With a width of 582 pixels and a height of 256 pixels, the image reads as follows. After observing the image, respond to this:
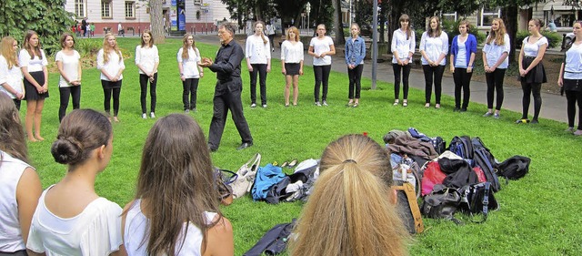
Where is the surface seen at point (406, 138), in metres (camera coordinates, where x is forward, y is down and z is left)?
(6.94, 0.14, -1.52)

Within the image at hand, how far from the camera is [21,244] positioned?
2795mm

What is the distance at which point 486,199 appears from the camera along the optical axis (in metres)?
5.36

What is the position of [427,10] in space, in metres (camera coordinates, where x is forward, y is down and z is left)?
(23.59, -5.24, -6.11)

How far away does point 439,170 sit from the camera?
20.2 feet

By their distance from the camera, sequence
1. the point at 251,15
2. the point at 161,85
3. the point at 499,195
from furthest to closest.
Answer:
the point at 251,15, the point at 161,85, the point at 499,195

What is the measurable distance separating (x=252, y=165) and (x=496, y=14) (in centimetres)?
3587

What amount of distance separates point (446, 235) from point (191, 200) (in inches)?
128

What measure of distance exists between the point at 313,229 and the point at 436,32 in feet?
34.0

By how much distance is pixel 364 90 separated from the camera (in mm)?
14695

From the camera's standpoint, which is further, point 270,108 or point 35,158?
point 270,108

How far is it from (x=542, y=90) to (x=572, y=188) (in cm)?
937

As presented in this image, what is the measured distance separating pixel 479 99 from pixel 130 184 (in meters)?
9.70

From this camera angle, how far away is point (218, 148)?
8.42 m

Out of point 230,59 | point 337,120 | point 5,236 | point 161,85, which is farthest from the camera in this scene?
point 161,85

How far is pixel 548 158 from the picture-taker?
7.67 meters

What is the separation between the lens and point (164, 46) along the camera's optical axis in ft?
86.6

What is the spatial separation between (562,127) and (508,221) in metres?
5.50

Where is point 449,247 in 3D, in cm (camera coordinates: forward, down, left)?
(468, 105, -140)

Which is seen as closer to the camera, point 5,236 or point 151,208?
point 151,208

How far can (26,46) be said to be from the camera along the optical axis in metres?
8.85

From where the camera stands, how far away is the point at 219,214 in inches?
94.3

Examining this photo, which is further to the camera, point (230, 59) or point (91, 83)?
point (91, 83)
